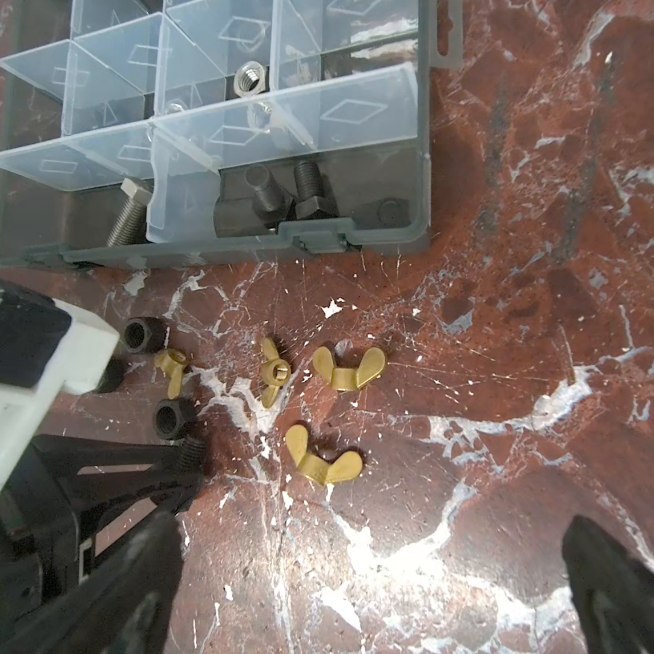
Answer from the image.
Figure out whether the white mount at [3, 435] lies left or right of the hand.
Left, that's it.
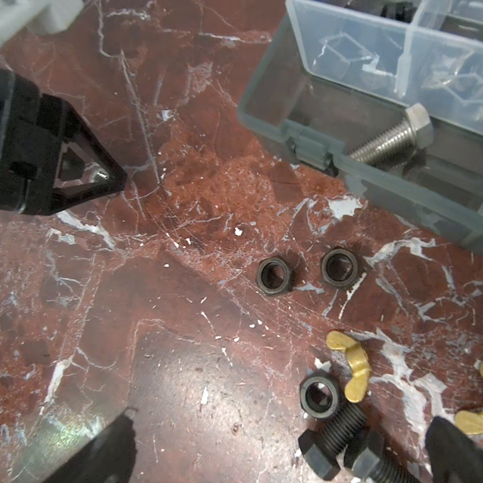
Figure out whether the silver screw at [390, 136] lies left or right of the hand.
Right, that's it.
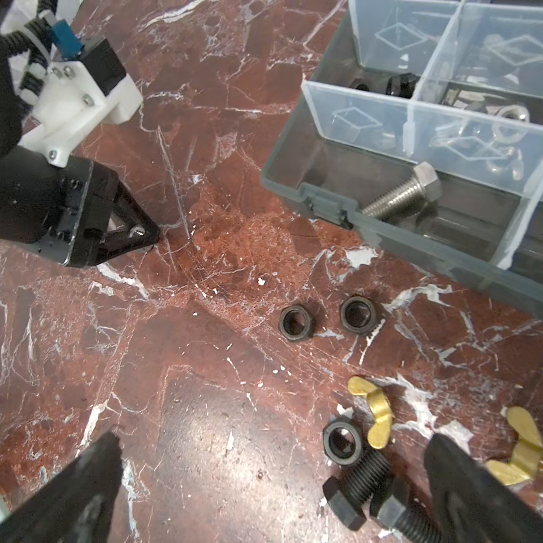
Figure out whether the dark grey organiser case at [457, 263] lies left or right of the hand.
Right, that's it.
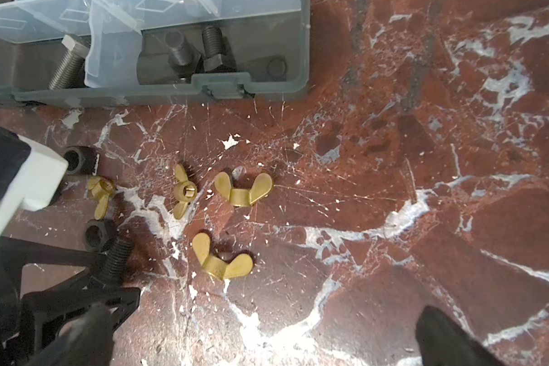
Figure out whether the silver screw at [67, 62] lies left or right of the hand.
Left, that's it.
